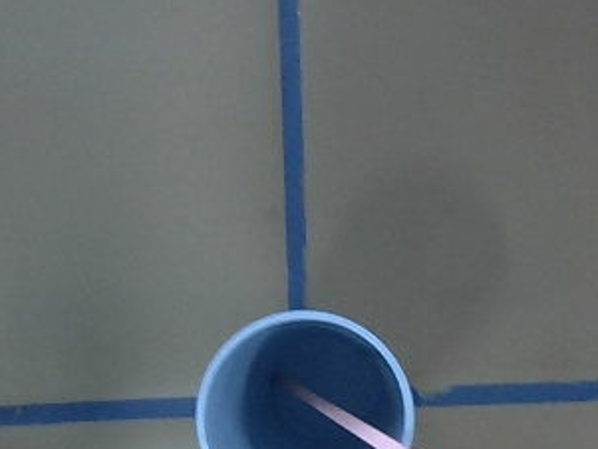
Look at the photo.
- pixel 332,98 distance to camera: 0.442 m.
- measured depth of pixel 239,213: 0.444 m.
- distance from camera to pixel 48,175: 0.457 m.
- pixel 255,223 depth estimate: 0.443 m.
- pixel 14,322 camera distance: 0.454 m.
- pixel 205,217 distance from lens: 0.446 m.
